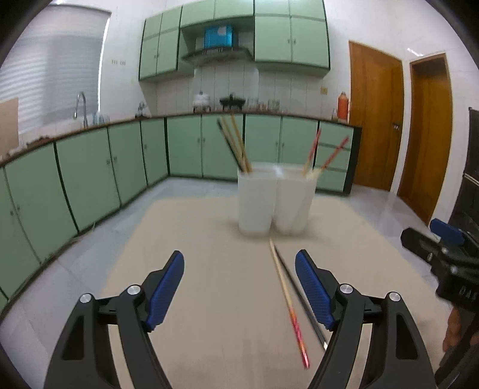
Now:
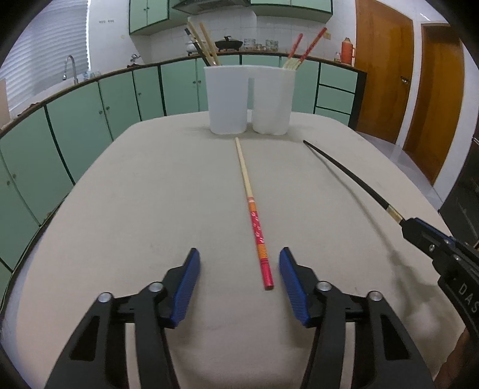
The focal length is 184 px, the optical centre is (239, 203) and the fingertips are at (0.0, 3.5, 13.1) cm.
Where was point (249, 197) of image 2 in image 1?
[290, 307]
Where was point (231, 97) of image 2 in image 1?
[261, 205]
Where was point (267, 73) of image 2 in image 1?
[292, 183]
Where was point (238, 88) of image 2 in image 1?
[268, 197]
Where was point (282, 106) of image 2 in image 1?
[303, 210]
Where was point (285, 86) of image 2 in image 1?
[307, 193]
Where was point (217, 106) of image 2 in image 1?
[247, 210]
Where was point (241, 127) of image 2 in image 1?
[266, 227]
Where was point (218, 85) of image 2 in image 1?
[250, 193]
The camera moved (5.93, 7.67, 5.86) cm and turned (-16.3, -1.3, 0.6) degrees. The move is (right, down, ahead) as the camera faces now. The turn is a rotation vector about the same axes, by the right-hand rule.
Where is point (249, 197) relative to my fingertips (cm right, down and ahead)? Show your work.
Same point in image 1: (290, 307)
Lens distortion: too large to triangulate
Depth ≈ 17.8 cm
Right of the camera = (x - centre x) * depth / focal length = (249 - 239) * 17.8 / 184 = 1.0 cm
Down from the camera = (y - centre y) * depth / focal length = (197 - 203) * 17.8 / 184 = -0.6 cm
Offset = (right, down, depth) - fingertips = (1.0, -0.6, 17.8) - (0.0, 3.5, 13.1) = (1.0, -4.1, 4.7) cm
Between the fingers? no
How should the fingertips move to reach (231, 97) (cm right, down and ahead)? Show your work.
Same point in image 1: (261, 205)
Lens distortion: too large to triangulate
Depth ≈ 25.8 cm
Right of the camera ≈ -1.2 cm
Down from the camera ≈ -16.8 cm
Offset = (right, down, depth) - fingertips = (-1.2, -16.8, 25.8) - (0.0, 3.5, 13.1) = (-1.2, -20.3, 12.7) cm
Between the fingers? no
